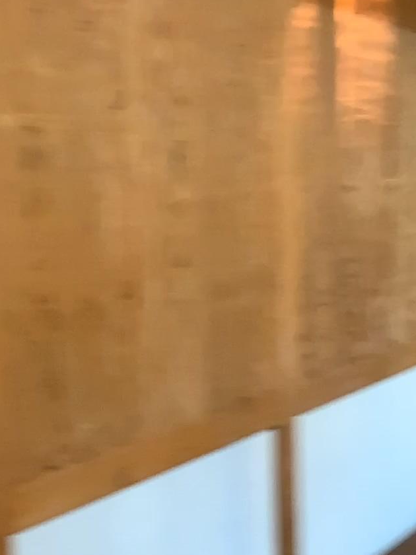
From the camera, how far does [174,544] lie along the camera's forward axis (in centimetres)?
274

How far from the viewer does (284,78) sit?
10.2ft

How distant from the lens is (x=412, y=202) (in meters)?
3.98

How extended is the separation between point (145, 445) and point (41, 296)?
0.55 m

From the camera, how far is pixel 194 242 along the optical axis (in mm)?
2736

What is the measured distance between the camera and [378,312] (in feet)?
12.3

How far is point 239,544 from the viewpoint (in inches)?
119

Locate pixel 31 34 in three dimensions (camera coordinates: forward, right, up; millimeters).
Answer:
(2195, -357, 488)

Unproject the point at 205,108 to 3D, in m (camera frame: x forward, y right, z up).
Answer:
(2.76, -0.01, 0.43)

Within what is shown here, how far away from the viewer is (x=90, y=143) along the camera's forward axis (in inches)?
93.1

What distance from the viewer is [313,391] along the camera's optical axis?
3.35 metres

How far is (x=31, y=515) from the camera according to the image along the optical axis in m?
2.22

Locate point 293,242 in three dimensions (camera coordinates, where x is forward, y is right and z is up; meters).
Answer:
(3.18, 0.26, 0.10)
